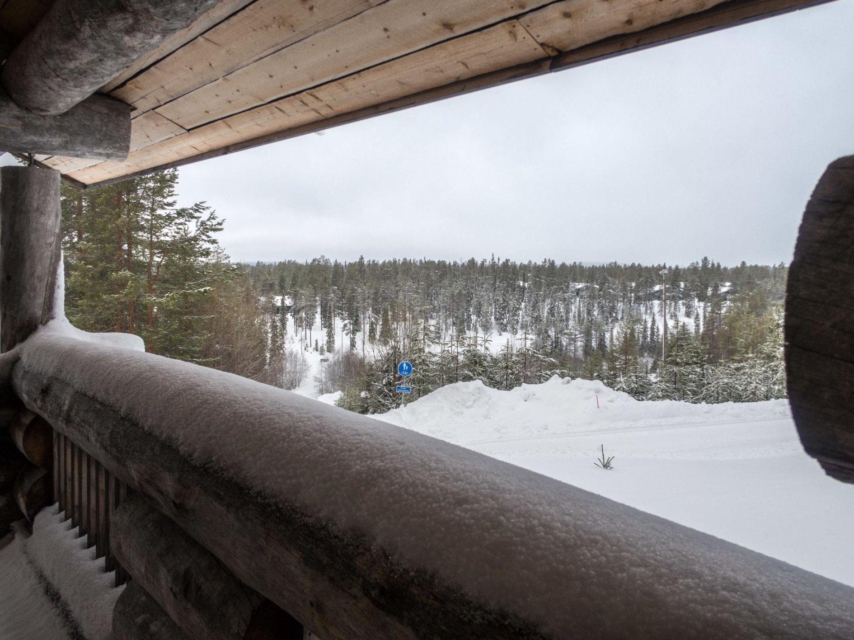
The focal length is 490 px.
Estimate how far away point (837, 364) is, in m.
1.17
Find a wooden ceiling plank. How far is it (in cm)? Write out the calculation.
Pixel: (344, 96)
Opposite edges: (74, 178), (528, 38)
Apparent span = √((528 − 74)² + (178 − 38)²) = 475 px
Actual span ≈ 201.6 cm
Depth = focal length × actual span ÷ apparent span = 490 × 201.6 ÷ 475 = 208.0 cm
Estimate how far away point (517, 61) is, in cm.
189.0
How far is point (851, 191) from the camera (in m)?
1.17
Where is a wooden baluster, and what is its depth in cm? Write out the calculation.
Pixel: (117, 502)
Opposite edges: (119, 480), (119, 585)
Apparent span = 585 − 480 = 105 px
Actual span ≈ 42.4 cm
Depth = focal length × actual span ÷ apparent span = 490 × 42.4 ÷ 105 = 197.9 cm
